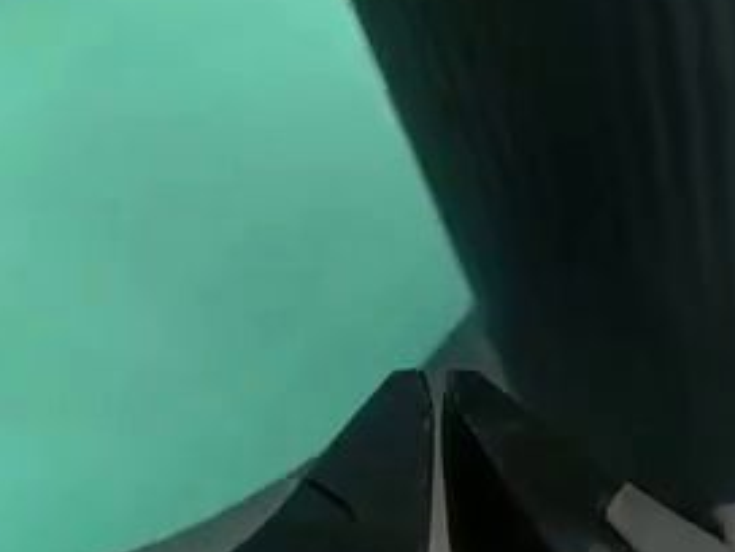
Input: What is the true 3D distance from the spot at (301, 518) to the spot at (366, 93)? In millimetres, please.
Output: 184 mm.
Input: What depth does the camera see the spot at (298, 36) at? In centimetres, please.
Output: 26.4 cm.
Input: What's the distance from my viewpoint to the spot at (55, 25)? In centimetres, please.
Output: 30.1 cm.
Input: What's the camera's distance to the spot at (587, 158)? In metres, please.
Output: 0.099 m.
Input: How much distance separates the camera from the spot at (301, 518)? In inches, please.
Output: 2.7 in.
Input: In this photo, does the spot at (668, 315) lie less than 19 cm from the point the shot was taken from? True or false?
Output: True.
